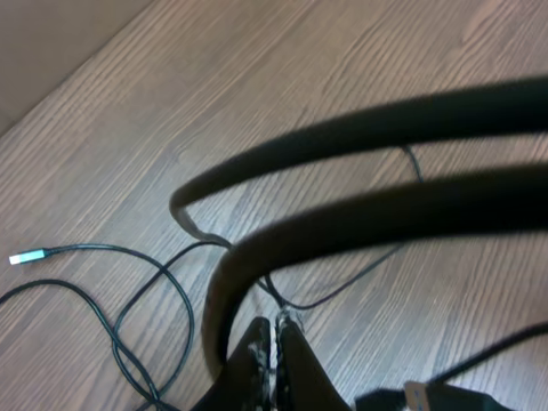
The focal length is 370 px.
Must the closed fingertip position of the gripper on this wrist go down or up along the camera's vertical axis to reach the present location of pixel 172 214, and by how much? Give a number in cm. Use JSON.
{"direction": "up", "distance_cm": 2.4}

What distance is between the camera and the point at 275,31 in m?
0.516

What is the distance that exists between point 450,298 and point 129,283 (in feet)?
1.194

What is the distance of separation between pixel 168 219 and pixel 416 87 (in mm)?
377

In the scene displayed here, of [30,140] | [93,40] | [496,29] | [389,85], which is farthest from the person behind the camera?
[496,29]

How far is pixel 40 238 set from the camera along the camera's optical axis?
0.401m

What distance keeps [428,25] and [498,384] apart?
0.492 meters

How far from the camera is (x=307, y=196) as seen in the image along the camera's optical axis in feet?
1.471

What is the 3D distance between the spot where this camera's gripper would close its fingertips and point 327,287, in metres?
0.334

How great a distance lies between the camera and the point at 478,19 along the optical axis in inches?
22.25

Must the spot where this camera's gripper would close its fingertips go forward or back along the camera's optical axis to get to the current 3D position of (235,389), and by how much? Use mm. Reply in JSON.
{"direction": "back", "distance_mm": 36}

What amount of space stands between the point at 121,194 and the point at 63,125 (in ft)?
0.376

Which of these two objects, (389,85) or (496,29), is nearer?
(389,85)

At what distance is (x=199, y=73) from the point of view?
18.99 inches

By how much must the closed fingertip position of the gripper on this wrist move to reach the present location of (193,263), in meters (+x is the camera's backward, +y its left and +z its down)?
(-0.315, 0.089, 0.030)

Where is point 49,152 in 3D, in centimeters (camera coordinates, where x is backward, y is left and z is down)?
(-43.0, 26.0, -6.2)

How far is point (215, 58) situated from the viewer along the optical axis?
1.613ft

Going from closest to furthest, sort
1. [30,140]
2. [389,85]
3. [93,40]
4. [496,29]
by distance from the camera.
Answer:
[30,140] → [93,40] → [389,85] → [496,29]

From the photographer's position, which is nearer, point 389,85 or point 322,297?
point 322,297

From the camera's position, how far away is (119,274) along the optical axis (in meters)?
0.399

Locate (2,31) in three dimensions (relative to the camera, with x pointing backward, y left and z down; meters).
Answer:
(-0.362, 0.265, -0.170)

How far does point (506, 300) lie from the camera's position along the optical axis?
0.438 m

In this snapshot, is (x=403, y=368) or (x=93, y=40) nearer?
(x=403, y=368)

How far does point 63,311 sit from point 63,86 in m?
0.270

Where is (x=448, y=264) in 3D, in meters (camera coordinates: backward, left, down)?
(-0.443, -0.210, 0.071)

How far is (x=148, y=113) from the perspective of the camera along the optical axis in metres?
0.458

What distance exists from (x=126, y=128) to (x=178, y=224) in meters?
0.137
